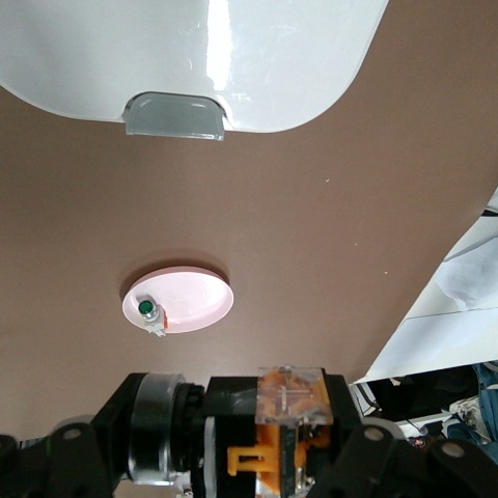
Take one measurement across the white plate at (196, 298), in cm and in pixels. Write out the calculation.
Real span ≈ 17.8 cm
Edge pixels: (123, 299), (232, 299)
Span in the image = 232 - 123 = 109 px
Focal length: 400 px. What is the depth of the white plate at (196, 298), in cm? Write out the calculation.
Depth = focal length * real span / span in the image = 400 * 17.8 / 109 = 65.3 cm
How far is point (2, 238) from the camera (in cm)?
50.6
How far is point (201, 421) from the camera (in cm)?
11.8
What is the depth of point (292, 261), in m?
0.669
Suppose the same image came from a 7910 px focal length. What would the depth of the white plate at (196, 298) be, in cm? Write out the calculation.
Depth = focal length * real span / span in the image = 7910 * 17.8 / 109 = 1291.7 cm
